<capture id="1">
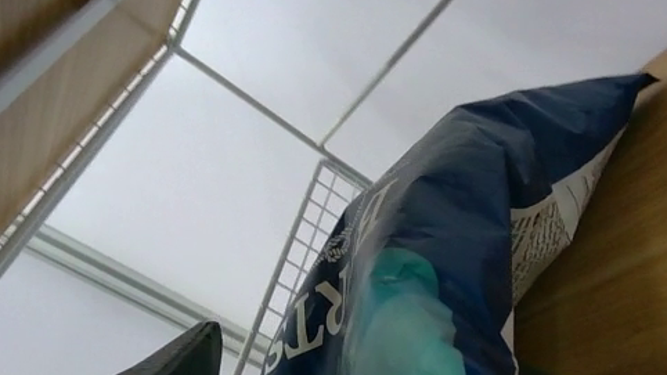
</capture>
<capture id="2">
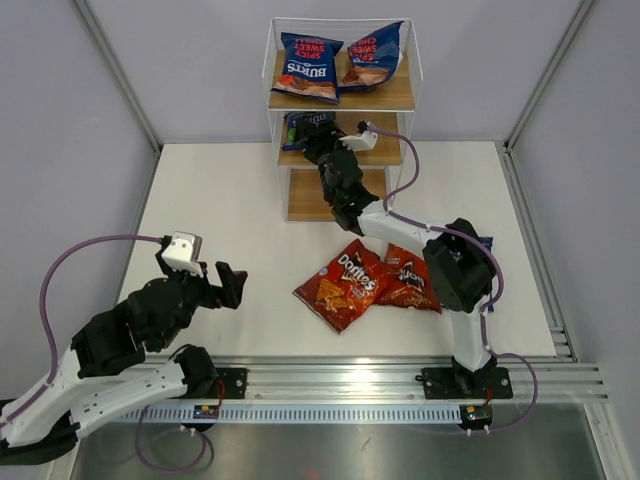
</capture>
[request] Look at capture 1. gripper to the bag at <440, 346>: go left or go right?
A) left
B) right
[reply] B
